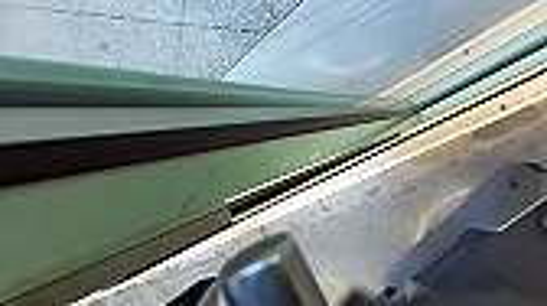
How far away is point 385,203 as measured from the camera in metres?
1.020

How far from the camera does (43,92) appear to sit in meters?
0.133

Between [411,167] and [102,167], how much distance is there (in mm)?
975

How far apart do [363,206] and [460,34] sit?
0.620m

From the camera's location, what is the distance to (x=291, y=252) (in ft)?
0.332

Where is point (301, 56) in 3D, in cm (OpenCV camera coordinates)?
(9.6, -32.5, 99.1)

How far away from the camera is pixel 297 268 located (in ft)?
0.328

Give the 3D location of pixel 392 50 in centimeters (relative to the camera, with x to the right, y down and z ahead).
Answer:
(36.5, -31.4, 89.6)

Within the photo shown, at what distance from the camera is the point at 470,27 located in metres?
0.818

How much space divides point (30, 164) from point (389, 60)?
3.108 feet

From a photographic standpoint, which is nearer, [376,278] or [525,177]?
[525,177]

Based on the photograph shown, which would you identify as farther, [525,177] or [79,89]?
[525,177]

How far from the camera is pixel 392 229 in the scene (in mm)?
1022

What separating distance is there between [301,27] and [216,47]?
33.1cm

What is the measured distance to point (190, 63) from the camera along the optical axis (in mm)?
1173

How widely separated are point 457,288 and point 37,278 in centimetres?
77.8

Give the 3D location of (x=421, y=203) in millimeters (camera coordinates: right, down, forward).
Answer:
(484, 165, 953)

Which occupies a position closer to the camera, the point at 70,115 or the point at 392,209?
the point at 70,115

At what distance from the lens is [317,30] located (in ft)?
3.208

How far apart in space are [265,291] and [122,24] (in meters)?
1.435

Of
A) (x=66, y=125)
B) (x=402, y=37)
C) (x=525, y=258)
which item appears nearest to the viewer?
(x=66, y=125)

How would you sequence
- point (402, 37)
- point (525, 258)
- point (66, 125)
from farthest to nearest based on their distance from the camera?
1. point (402, 37)
2. point (525, 258)
3. point (66, 125)

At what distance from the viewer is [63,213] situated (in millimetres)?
142
